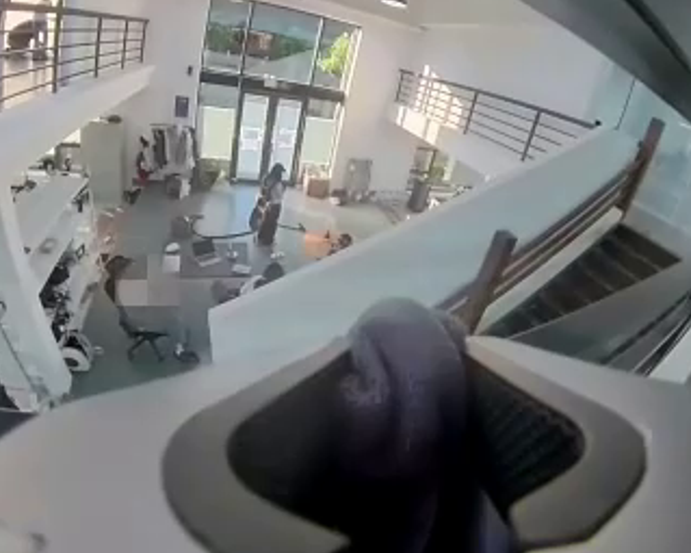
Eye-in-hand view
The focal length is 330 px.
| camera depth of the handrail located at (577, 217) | 248.7 cm |
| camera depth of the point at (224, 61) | 548.5 cm |
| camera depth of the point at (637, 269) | 243.2 cm |
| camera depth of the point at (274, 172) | 514.3 cm |
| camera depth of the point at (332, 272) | 200.5 cm |
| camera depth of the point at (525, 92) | 364.9 cm |
